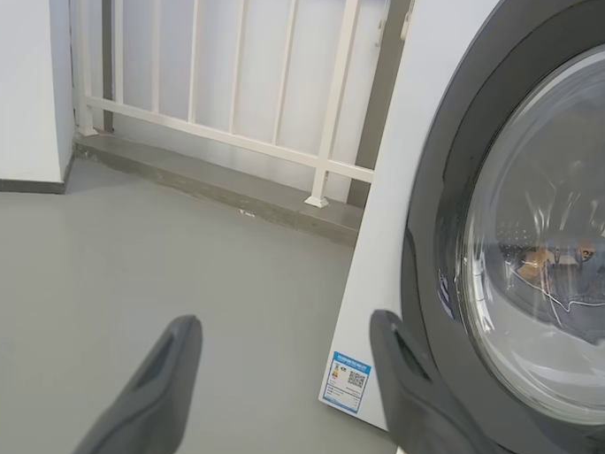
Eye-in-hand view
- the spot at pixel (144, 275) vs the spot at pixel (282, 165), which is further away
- The spot at pixel (282, 165)
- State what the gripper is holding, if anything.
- Nothing, it is empty
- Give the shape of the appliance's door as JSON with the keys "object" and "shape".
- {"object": "appliance door", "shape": "round"}
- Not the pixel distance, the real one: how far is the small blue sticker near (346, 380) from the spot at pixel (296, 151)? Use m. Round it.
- About 0.8 meters
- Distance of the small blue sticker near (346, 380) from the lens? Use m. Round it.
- About 0.7 meters
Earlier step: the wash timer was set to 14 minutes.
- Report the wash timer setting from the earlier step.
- The wash timer was set to 14 minutes.
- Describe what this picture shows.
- An open gripper is in front of a white front-loading washing machine with a dark-rimmed round door, on a grey floor with a white metal railing behind.
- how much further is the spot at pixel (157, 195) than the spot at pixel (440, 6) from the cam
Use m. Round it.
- About 1.1 meters
